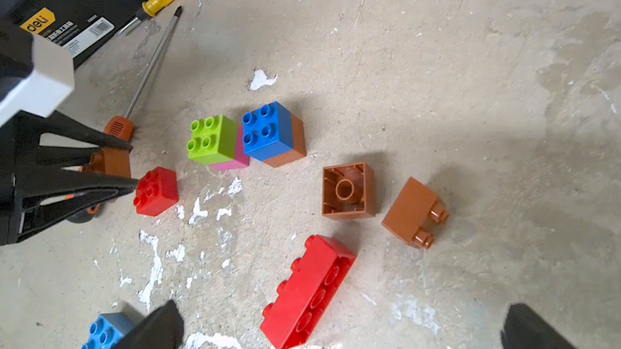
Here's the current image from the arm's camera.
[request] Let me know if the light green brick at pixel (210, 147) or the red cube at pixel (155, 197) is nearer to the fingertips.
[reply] light green brick
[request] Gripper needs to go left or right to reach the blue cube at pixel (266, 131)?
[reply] left
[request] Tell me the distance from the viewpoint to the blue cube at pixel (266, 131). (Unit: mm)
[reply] 244
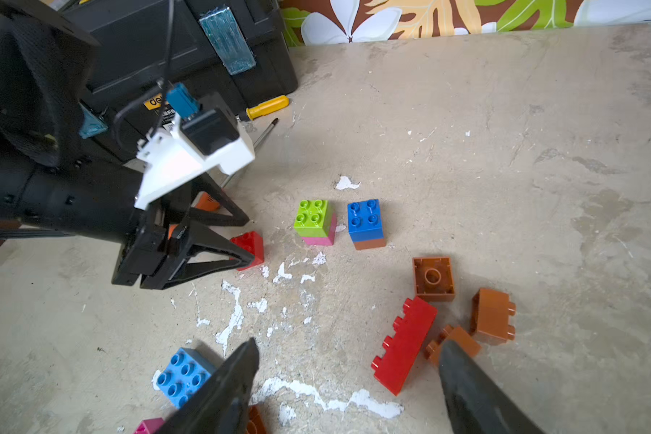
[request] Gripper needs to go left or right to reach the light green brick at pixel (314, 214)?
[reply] left
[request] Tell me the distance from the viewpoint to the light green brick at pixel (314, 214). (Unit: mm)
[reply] 243
